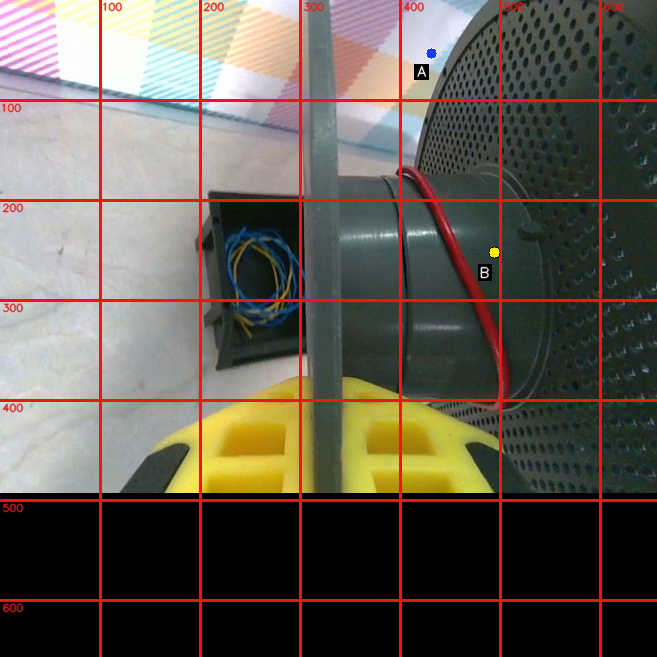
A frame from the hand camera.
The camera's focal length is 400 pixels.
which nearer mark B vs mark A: Mark B
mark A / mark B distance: 50.2cm
